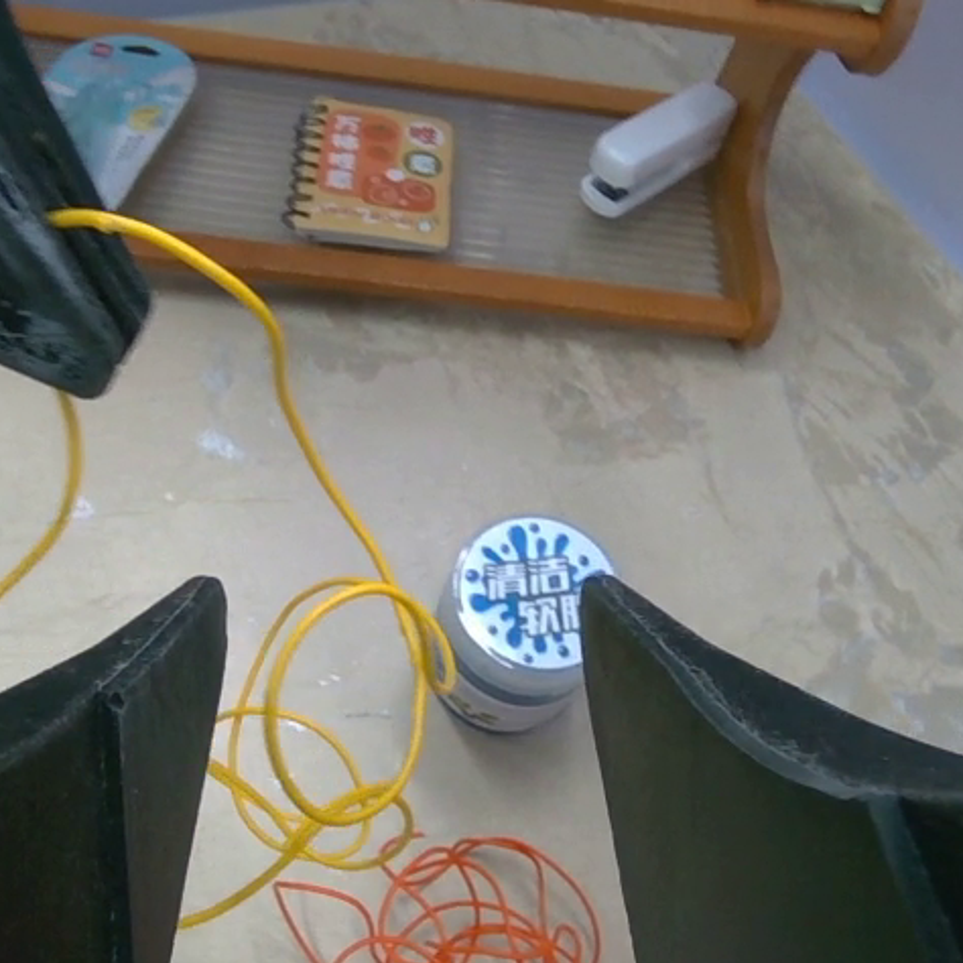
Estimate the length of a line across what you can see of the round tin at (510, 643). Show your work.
Physical size: about 8.6 cm
Opposite edges: (486, 730), (545, 518)
Size in pixels = sqrt((545 - 486)^2 + (730 - 518)^2) = 220 px
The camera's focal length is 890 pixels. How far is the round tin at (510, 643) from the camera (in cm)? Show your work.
Depth = focal length * physical size / size in pixels = 890 * 8.6 / 220 = 34.8 cm
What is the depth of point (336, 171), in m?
0.47
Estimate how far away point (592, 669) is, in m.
0.14
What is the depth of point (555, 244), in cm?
49.4
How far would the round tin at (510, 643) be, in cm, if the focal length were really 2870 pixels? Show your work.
Depth = focal length * physical size / size in pixels = 2870 * 8.6 / 220 = 112.2 cm
